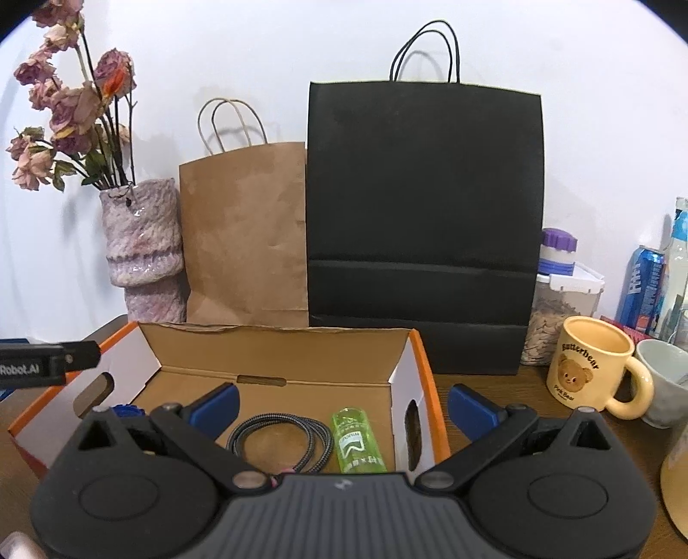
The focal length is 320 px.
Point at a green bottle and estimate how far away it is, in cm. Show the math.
Pixel: (357, 438)
Opposite edges: (335, 451), (374, 436)
Size in the image = sqrt((374 - 335)^2 + (451 - 436)^2) = 42 px
Actual size ≈ 3.2 cm
Distance from the camera = focal length * actual size / size in the image = 320 * 3.2 / 42 = 24.4 cm
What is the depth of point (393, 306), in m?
0.35
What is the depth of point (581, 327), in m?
0.31
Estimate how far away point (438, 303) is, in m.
0.34
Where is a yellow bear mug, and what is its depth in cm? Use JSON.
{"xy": [595, 370], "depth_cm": 24.8}
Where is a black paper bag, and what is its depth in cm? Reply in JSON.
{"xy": [423, 223], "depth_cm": 31.2}
